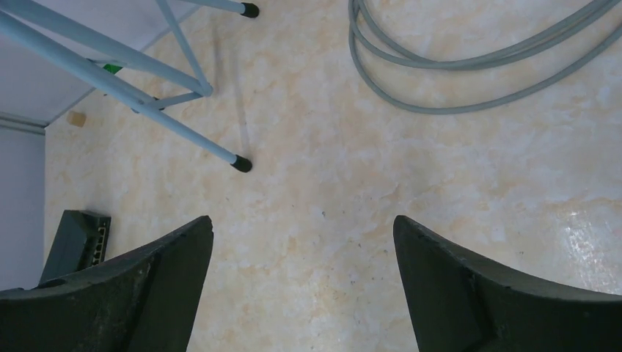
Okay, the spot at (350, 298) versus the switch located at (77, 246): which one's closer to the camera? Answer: The spot at (350, 298), by the look of it.
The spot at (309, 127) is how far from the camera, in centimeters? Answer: About 40.1 cm from the camera.
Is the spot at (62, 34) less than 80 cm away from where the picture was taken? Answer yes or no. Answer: Yes.
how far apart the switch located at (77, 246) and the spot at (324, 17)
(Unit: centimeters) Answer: Close to 55.9 cm.
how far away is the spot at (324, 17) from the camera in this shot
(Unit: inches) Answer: About 16.1 in.
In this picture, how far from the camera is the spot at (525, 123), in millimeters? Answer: Somewhere near 285 mm.
